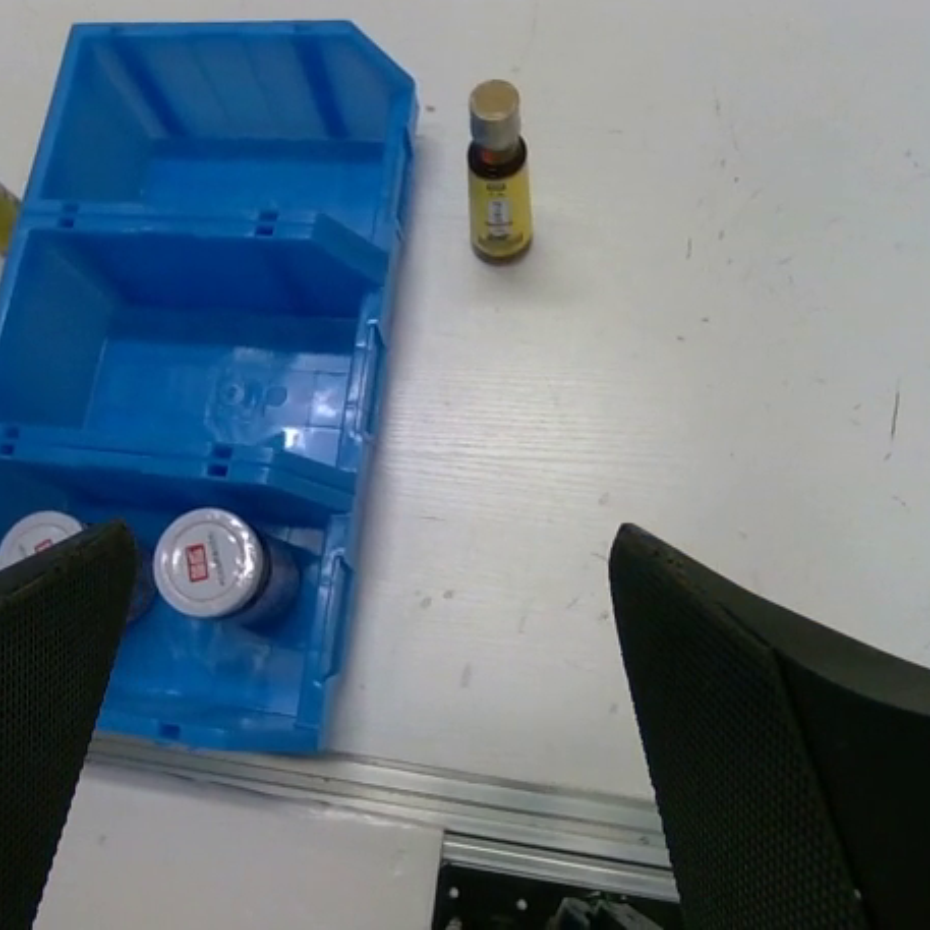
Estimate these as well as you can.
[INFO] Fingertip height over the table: 38cm
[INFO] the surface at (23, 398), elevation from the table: 8cm
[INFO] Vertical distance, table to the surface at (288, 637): 0cm
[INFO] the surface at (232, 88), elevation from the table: 5cm
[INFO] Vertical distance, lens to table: 52cm
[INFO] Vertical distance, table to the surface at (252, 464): 11cm
